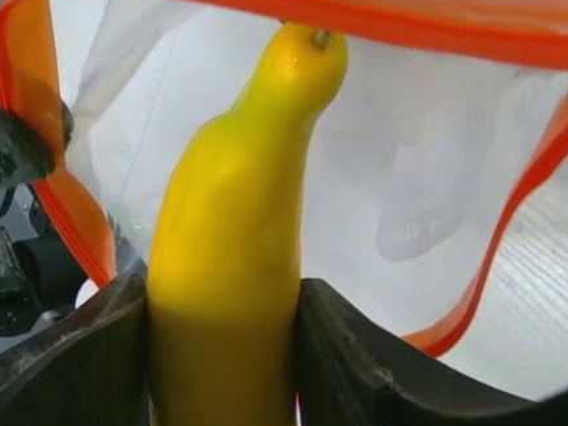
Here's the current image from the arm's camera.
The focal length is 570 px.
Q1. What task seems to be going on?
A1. The gripper seems to be moving a yellow banana-shaped item into or out of a clear, orange-edged bag.

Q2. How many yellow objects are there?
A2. One

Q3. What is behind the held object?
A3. A translucent sheet or bag with orange edges

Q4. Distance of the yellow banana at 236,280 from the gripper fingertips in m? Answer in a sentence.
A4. Distance is 0.038m.

